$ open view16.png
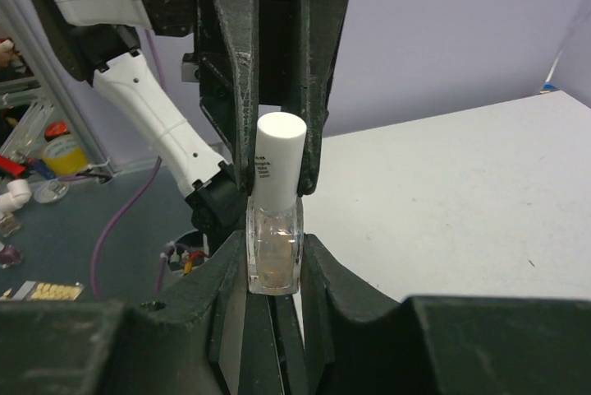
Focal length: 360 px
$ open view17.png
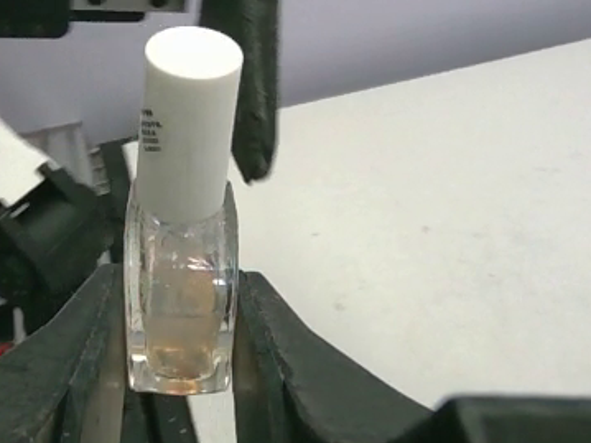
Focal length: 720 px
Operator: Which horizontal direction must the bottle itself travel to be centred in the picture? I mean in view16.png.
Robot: Right
